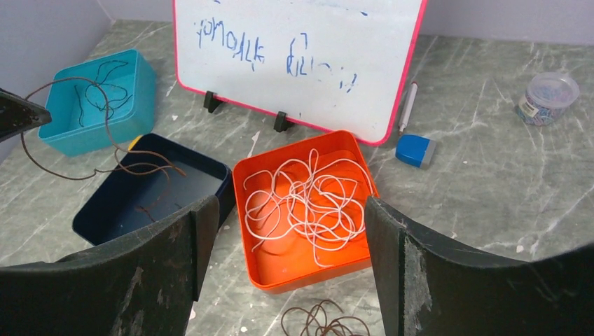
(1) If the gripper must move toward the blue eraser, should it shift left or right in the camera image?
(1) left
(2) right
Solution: 2
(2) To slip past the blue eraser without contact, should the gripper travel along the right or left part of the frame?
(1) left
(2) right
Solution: 1
